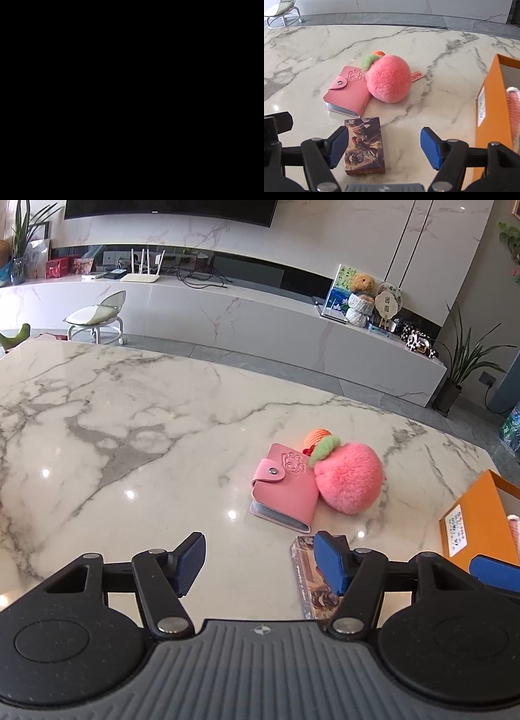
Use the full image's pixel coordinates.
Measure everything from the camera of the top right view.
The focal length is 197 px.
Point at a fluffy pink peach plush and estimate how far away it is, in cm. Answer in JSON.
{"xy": [390, 81], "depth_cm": 31.0}
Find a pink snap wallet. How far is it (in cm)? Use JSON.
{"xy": [348, 94], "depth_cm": 34.2}
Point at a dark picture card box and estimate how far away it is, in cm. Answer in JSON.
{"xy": [365, 148], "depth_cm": 26.3}
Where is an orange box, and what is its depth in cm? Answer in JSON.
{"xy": [490, 104], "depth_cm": 25.5}
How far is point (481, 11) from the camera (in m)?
1.394
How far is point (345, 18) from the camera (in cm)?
144.4
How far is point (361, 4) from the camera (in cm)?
144.7
